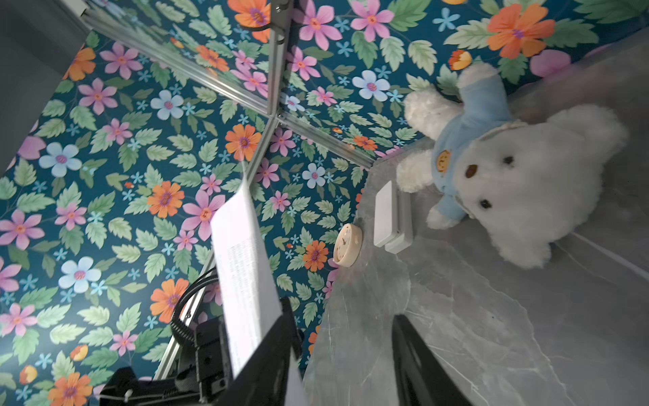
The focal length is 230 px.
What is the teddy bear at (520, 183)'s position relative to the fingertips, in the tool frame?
right: 6.8 inches, then up: 0.1 inches, then forward: 5.3 inches

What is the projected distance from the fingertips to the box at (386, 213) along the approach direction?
14.6 inches

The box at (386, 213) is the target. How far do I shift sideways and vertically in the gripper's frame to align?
right: 4.4 inches, then down: 6.5 inches

